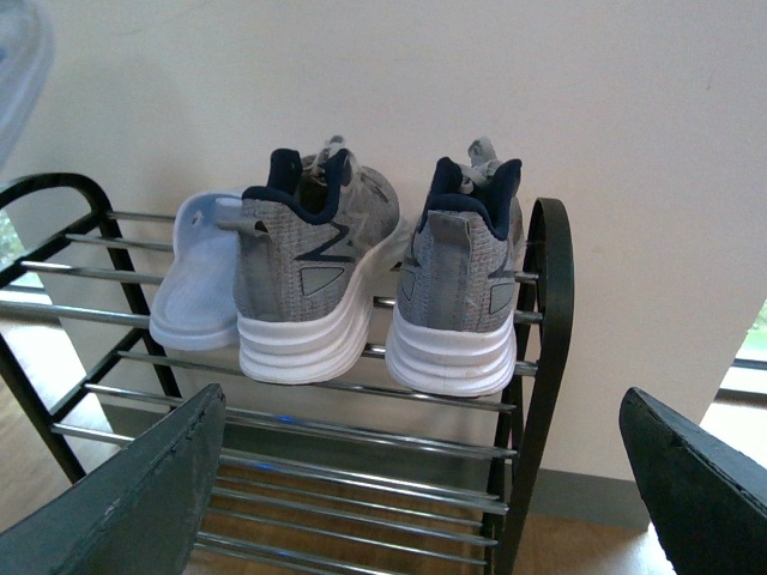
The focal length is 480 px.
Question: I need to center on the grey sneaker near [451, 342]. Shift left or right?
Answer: I'm going with right.

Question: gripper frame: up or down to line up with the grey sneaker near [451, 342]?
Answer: Shift down.

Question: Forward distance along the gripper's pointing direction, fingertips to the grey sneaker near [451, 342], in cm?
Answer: The grey sneaker near [451, 342] is 15.5 cm ahead.

